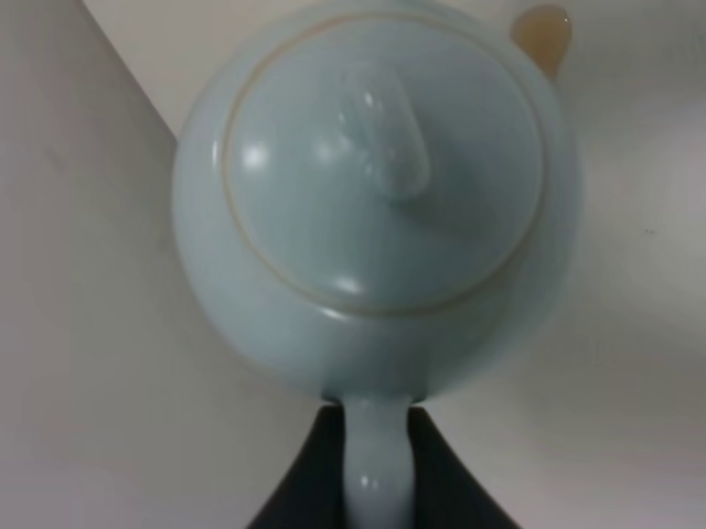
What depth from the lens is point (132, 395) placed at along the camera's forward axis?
297 mm

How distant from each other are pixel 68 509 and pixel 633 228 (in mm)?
241

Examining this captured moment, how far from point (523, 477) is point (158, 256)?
0.185m

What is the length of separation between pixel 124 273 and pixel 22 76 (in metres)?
0.100

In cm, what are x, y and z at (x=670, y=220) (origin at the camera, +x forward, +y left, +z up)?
(17.6, -8.2, 1.1)

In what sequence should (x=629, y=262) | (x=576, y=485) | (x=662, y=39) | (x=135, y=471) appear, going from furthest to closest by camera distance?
(x=135, y=471) → (x=576, y=485) → (x=629, y=262) → (x=662, y=39)

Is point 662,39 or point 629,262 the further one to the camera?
point 629,262

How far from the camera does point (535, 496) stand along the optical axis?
0.258 m

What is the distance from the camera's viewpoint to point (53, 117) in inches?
12.12

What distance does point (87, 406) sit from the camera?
0.289 metres

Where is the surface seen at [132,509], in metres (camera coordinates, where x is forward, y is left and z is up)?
(0.288, 0.094, -0.105)

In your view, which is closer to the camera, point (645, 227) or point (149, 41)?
point (645, 227)

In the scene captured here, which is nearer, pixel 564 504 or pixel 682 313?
pixel 682 313

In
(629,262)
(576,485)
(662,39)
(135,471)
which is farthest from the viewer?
(135,471)

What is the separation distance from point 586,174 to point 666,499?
0.365 feet

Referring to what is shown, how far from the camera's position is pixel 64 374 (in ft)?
0.943

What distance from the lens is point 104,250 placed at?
0.998 feet

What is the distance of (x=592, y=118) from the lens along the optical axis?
0.178 metres

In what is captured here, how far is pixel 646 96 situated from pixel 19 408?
0.257 metres

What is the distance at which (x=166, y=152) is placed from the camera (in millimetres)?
322

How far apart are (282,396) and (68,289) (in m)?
0.108

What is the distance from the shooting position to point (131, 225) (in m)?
0.311

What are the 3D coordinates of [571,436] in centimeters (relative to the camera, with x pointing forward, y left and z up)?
(23.2, -7.5, -6.0)
